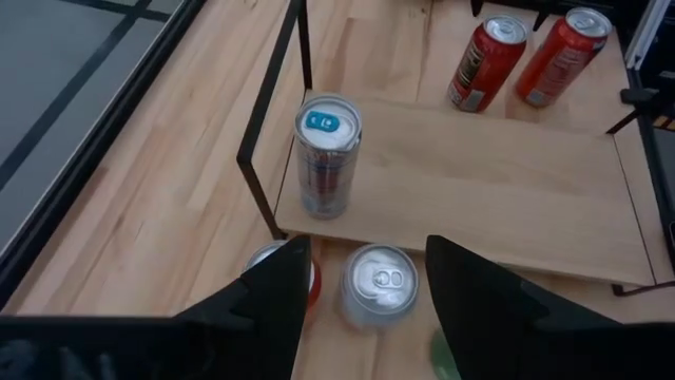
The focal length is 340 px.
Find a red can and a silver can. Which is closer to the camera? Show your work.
Red can: at (575, 41), depth ≈ 42.1 cm
Silver can: at (329, 116), depth ≈ 26.4 cm
Depths: 26.4 < 42.1
Answer: silver can
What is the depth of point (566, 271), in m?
0.36
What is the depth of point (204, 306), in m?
0.06
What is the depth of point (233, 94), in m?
0.50
